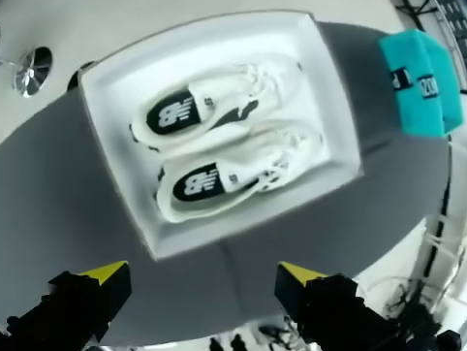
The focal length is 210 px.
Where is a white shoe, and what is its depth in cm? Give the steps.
Position in the image: (201, 185)
Edges: (230, 146), (249, 196)
Size in the image = √((249 − 230)² + (196 − 146)²) = 53 px
Real size ≈ 7.4 cm
Depth = focal length × real size / size in the image = 210 × 7.4 / 53 = 29.3 cm
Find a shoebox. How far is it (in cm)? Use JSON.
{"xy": [132, 76], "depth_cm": 29.6}
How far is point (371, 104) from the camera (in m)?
0.345
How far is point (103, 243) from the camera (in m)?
0.380
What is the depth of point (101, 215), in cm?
36.4
